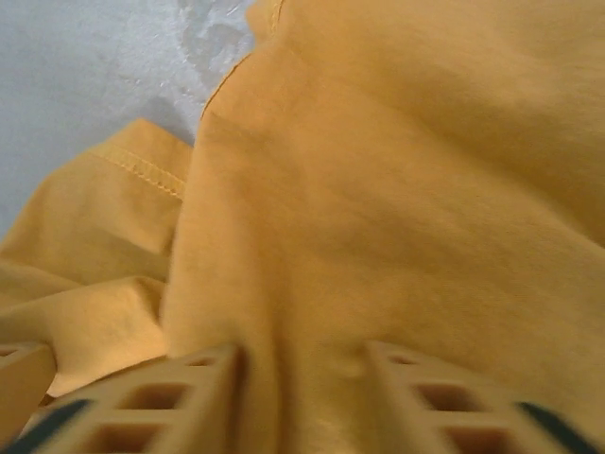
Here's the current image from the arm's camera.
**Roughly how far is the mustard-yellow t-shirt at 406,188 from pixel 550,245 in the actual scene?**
43 mm

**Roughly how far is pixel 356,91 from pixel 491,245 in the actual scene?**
65 mm

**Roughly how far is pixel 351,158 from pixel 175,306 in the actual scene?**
71 mm

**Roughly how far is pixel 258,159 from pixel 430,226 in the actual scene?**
58 mm

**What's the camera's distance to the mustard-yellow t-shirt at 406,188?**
114 mm

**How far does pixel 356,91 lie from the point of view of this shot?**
125 mm

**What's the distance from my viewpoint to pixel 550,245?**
104 mm

